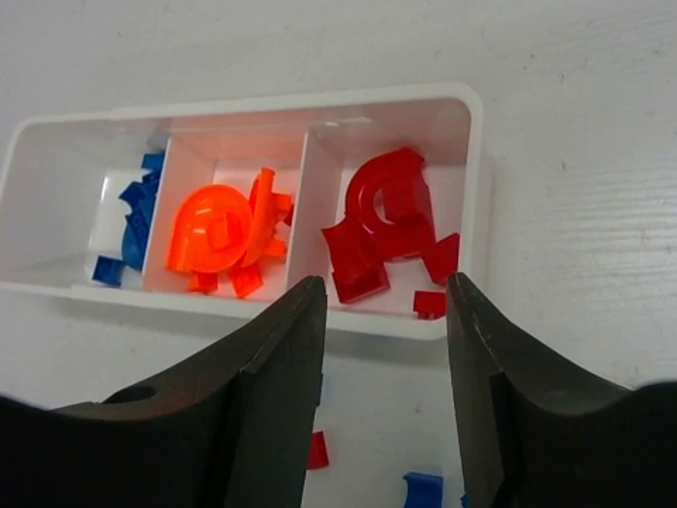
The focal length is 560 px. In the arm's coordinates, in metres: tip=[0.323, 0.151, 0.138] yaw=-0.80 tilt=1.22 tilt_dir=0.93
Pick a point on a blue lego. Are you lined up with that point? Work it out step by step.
Blue lego: at (425, 488)
Spot straight below the gripper: (494, 329)
Offset right in the picture ≈ -0.034 m
Offset up in the picture ≈ -0.067 m
Picture right, in the arm's axes = (cos(yaw), sin(yaw)) = (cos(-0.80), sin(-0.80)) = (0.697, -0.717)
Picture up, in the arm's axes = (-sin(yaw), cos(yaw)) = (0.717, 0.697)
Move = offset right × picture right + offset up × picture up = -0.034 × (0.697, -0.717) + (-0.067) × (0.717, 0.697) = (-0.072, -0.022) m
Target = tip + move = (0.323, 0.151) + (-0.072, -0.022) = (0.251, 0.129) m
Distance to move = √((-0.072)² + (-0.022)²) = 0.075 m
Lined up (within 0.02 m)? 0.075 ≥ 0.02, so no
